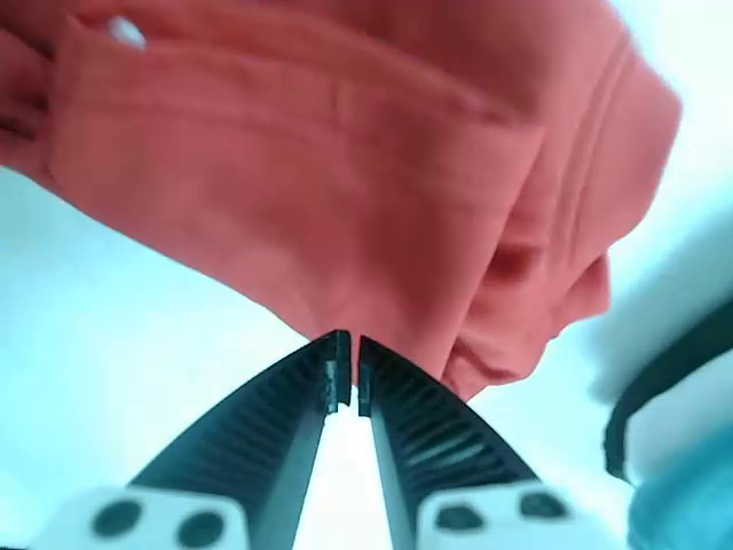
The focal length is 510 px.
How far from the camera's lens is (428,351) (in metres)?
0.15

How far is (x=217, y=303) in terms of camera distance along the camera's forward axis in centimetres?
16.9

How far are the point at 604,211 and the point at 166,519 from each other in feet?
0.40

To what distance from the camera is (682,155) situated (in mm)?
136

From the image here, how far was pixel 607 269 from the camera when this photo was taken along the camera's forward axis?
15.0 centimetres

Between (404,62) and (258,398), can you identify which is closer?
(258,398)

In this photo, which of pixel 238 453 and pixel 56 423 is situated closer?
pixel 238 453

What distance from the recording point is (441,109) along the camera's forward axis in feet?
0.42

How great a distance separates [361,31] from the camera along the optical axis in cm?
12.6

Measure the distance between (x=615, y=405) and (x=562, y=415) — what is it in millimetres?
17

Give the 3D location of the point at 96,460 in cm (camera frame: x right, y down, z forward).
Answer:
(-11.4, 7.5, 21.0)

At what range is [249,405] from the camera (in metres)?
0.10

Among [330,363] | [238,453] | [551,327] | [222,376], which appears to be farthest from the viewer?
[222,376]

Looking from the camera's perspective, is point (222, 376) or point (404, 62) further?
point (222, 376)

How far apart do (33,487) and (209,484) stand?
7.61 inches

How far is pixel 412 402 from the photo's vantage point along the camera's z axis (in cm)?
10.4

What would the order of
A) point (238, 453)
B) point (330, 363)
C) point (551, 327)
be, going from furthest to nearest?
point (551, 327) → point (330, 363) → point (238, 453)

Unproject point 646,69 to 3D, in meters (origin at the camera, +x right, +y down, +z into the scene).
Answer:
(0.065, -0.050, 0.126)

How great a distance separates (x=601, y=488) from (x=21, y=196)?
222mm

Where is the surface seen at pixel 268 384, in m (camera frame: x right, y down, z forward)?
(-0.023, 0.023, 0.109)

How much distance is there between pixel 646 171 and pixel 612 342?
0.186ft

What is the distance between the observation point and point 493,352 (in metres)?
0.15

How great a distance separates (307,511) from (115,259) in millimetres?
127
